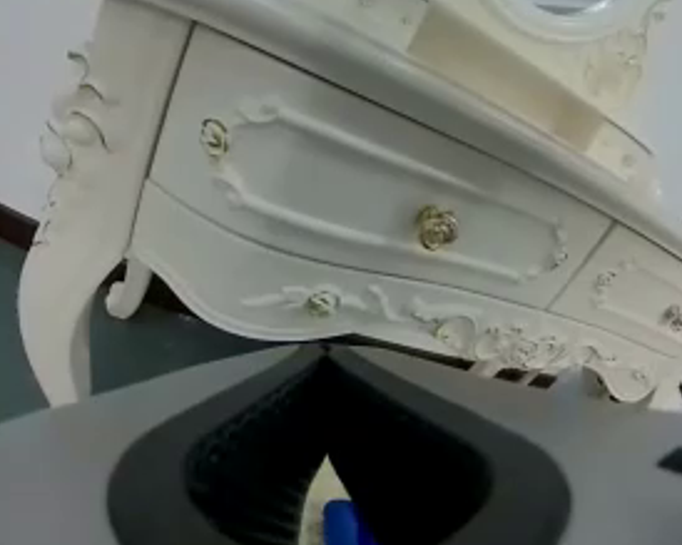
<question>The spot at pixel [593, 250] or the spot at pixel [135, 78], which one's closer?
A) the spot at pixel [593, 250]
B) the spot at pixel [135, 78]</question>
<answer>B)</answer>
<question>Quick one: the spot at pixel [108, 339] nearer the lens than the spot at pixel [282, 55]?
A) No
B) Yes</question>
<answer>A)</answer>
<question>For my depth test, please say which of the spot at pixel [80, 36] and the spot at pixel [1, 342] is the farther object.
A) the spot at pixel [1, 342]
B) the spot at pixel [80, 36]</question>
<answer>A)</answer>
<question>What's the camera's distance to the spot at pixel [372, 167]?
A) 10.6cm
B) 23.1cm
C) 4.8cm</question>
<answer>B)</answer>
<question>Straight-line distance, the spot at pixel [593, 250] to the spot at pixel [108, 339]?
A) 87.6cm
B) 136.5cm</question>
<answer>A)</answer>
